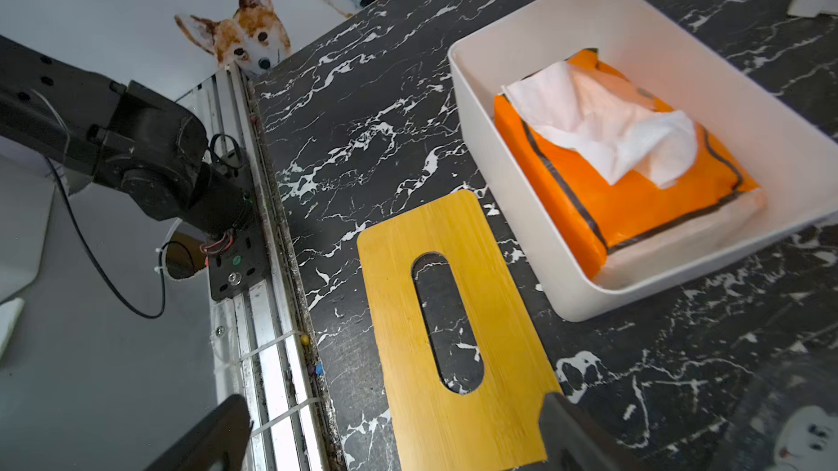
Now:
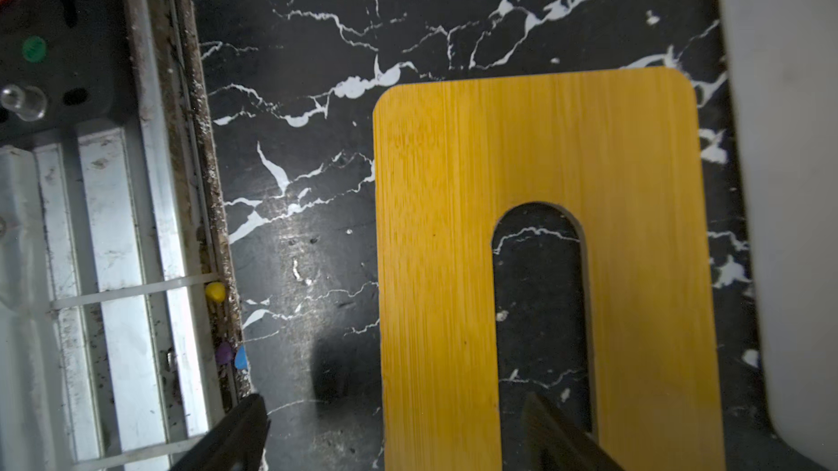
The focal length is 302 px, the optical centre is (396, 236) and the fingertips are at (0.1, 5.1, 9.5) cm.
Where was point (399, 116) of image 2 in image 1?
[367, 239]
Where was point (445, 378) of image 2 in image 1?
[403, 337]
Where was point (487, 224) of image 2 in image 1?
[407, 268]
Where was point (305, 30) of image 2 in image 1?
[329, 222]
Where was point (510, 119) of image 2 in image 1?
[408, 226]
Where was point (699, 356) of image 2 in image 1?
[510, 294]
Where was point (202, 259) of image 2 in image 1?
[298, 326]
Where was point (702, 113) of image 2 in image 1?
[482, 199]
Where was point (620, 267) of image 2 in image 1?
[465, 267]
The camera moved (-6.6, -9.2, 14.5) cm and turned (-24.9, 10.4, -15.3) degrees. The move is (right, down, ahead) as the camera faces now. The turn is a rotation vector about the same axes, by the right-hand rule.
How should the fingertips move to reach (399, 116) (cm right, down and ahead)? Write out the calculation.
Same point in image 1: (367, 239)
Lens distortion: small
Corrected for the turn = (367, 239) rotated by (24.9, -10.4, 15.3) degrees = (323, 81)
Disparity in x = 323 − 399 = -76 px
Pixels from centre = 323 − 396 = -73 px
Depth = (focal length × move right − pixels from centre × move ahead) ÷ disparity = (302 × (-6.6) − (-73) × 14.5) ÷ (-76) = (-1993.2 − (-1058.5)) ÷ (-76) = -934.7 ÷ (-76) = 12.3 cm
Right of the camera ≈ 0.1 cm
Down from the camera ≈ -4.5 cm
From the fingertips = (right, down, depth) − fingertips = (0.1, -4.5, 12.3) − (0.1, 5.1, 9.5) = (0.0, -9.6, 2.8) cm
If I closed now, would that point be between the fingertips? no
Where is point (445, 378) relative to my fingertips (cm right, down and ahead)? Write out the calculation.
Same point in image 1: (403, 337)
Lens distortion: small
Corrected for the turn = (403, 337) rotated by (24.9, -10.4, 15.3) degrees = (340, 195)
Disparity in y = 195 − 378 = -183 px
Pixels from centre = 195 − 236 = -41 px
Depth = (focal length × move down − pixels from centre × move ahead) ÷ disparity = (302 × (-9.2) − (-41) × 14.5) ÷ (-183) = (-2778.4 − (-594.5)) ÷ (-183) = -2183.9 ÷ (-183) = 11.9 cm
Right of the camera ≈ 1.9 cm
Down from the camera ≈ 5.3 cm
From the fingertips = (right, down, depth) − fingertips = (1.9, 5.3, 11.9) − (0.1, 5.1, 9.5) = (1.8, 0.2, 2.4) cm
If I closed now, would that point be between the fingertips? no
